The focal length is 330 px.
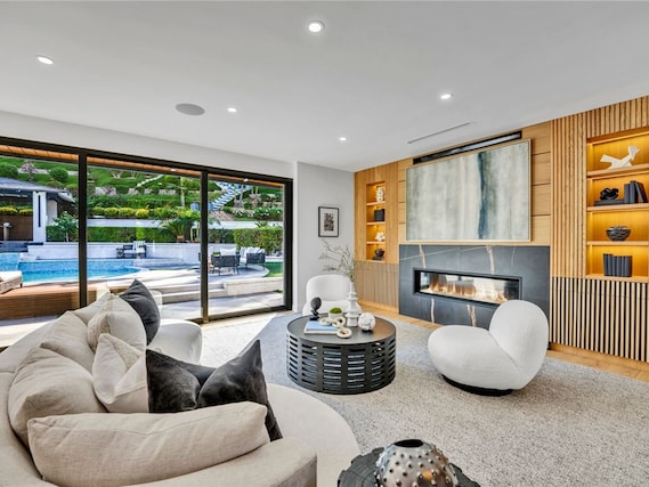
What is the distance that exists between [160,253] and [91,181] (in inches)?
47.2

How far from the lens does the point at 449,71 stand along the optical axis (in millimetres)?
2643

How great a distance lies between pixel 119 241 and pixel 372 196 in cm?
427

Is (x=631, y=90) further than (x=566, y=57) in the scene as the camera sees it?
Yes

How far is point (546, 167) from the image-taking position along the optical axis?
12.5 ft

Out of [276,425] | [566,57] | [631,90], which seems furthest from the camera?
[631,90]

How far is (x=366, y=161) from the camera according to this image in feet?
18.6

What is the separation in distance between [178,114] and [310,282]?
257 cm

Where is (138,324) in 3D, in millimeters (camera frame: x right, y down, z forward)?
(-1242, 541, 2186)

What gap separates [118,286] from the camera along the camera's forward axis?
4311 mm

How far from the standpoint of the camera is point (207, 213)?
193 inches

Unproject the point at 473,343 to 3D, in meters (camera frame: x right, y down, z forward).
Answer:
(1.22, 0.82, 2.64)

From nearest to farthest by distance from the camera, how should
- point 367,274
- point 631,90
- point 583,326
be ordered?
point 631,90
point 583,326
point 367,274

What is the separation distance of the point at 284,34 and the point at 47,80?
220 cm

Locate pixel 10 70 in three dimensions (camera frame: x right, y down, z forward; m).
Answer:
(-2.53, -1.40, 2.65)

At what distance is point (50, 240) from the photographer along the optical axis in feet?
12.6

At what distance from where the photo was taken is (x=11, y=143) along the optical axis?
3.58 metres

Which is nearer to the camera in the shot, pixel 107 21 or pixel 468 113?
pixel 107 21

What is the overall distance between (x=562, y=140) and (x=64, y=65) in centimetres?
487

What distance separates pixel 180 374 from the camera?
1.12m

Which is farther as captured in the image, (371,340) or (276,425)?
(371,340)

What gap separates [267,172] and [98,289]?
2.91 meters

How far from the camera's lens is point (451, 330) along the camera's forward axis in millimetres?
2991
